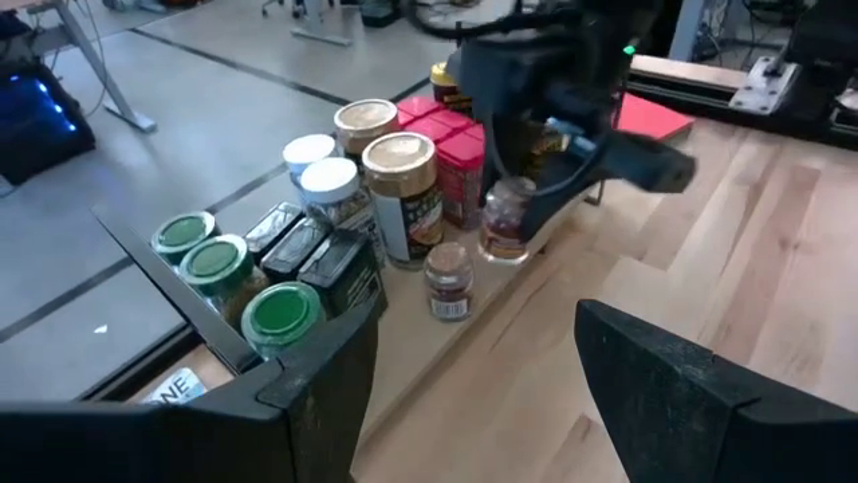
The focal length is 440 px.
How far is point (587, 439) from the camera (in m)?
0.322
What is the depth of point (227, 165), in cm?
230.4
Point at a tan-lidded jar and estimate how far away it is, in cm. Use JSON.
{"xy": [400, 169], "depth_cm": 32.4}
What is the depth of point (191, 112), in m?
2.840
